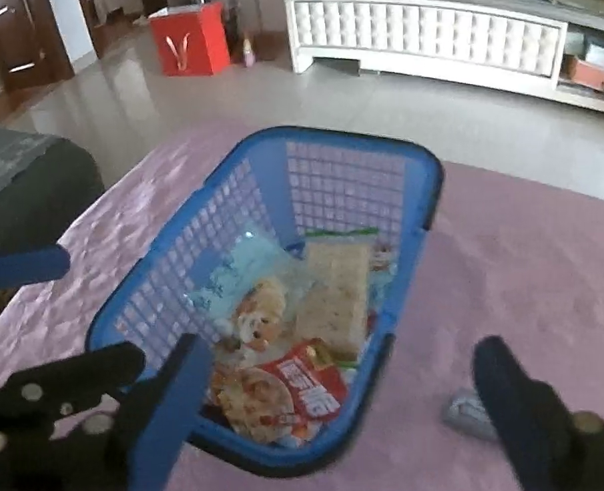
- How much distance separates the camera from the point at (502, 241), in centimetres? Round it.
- 39 cm.
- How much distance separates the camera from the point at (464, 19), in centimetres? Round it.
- 126 cm.
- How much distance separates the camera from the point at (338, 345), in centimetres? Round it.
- 30 cm.
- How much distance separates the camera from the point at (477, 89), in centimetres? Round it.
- 147 cm.
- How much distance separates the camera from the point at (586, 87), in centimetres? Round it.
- 121 cm.
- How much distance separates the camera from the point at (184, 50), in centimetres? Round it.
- 182 cm.
